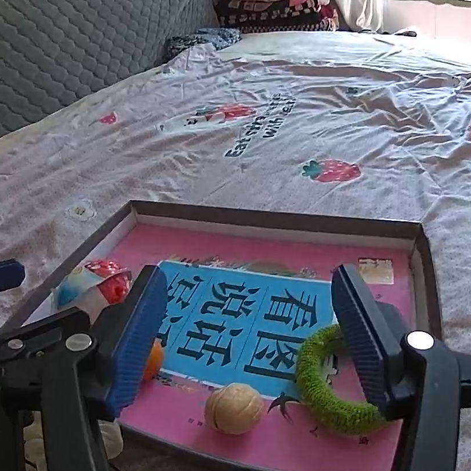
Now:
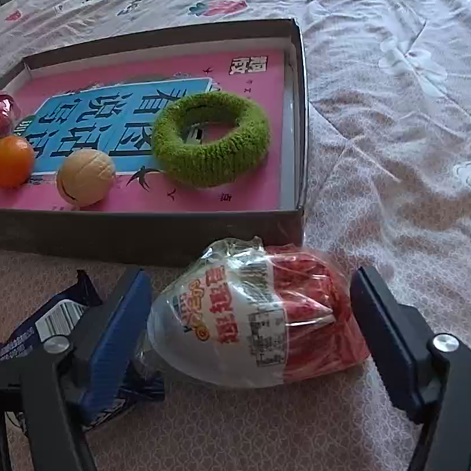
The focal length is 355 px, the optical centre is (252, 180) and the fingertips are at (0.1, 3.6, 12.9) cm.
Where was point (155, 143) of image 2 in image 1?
[303, 384]
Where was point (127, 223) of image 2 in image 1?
out of view
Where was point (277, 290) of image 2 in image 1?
out of view
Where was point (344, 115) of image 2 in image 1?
[462, 343]
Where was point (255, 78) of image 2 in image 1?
[384, 292]
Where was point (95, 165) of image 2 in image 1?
[251, 409]
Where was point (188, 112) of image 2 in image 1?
[328, 343]
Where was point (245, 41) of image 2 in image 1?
[369, 238]
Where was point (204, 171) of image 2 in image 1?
[354, 427]
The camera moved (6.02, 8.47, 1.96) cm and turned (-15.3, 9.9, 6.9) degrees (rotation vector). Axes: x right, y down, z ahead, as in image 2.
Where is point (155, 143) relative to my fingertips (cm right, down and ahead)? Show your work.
Same point in image 1: (303, 384)
Lens distortion: too large to triangulate
Depth by eye ≈ 18.8 cm
Right of the camera ≈ -5.3 cm
Down from the camera ≈ -2.0 cm
Offset = (right, down, depth) - fingertips = (-5.3, -2.0, 18.8) - (0.1, 3.6, 12.9) = (-5.4, -5.6, 5.9) cm
Would closing now pinch that exact spot? no
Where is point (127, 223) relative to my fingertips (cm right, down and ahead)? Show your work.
Same point in image 1: out of view, so can't triangulate
Depth by eye ≈ 13.7 cm
Right of the camera ≈ -5.0 cm
Down from the camera ≈ 1.7 cm
Offset = (right, down, depth) - fingertips = (-5.0, 1.7, 13.7) - (0.1, 3.6, 12.9) = (-5.1, -1.9, 0.8) cm
Would closing now pinch that exact spot? no
